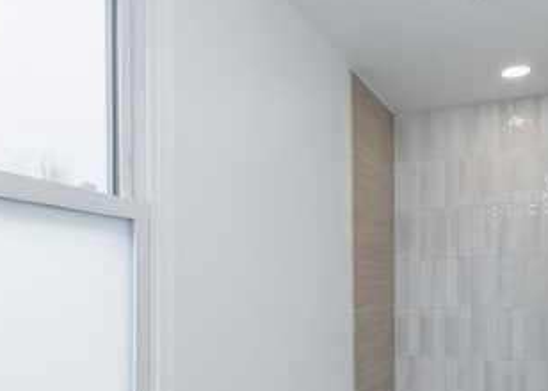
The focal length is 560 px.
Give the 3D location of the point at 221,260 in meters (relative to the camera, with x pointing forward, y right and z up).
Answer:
(1.79, -0.16, -0.21)

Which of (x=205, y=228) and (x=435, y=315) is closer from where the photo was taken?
(x=205, y=228)

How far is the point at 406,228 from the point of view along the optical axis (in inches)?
147

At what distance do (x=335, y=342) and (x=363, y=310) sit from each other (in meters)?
0.47

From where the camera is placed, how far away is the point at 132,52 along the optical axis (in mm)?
1584

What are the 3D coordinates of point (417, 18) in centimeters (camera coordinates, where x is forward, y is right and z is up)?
(247, 63, 76)

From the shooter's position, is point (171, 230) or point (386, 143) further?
point (386, 143)

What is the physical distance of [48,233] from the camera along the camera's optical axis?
128cm

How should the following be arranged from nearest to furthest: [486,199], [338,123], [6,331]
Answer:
[6,331], [338,123], [486,199]

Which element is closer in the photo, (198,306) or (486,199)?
(198,306)

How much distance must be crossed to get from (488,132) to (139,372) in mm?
2852

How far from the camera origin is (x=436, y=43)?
2704 mm

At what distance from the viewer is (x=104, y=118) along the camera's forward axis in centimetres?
153

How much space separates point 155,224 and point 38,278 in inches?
13.6

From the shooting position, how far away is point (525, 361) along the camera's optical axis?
3.28m

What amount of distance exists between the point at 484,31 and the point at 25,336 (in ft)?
7.33

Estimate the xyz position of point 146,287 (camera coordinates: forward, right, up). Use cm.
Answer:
(150, -32, -24)

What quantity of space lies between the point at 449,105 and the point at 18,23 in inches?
114

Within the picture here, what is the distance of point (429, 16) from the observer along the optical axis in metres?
2.44

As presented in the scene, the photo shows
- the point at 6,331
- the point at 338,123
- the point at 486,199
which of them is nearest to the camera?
the point at 6,331

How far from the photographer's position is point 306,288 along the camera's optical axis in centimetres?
239

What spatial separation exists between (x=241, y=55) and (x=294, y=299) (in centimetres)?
95

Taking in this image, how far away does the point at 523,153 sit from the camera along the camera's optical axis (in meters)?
3.44
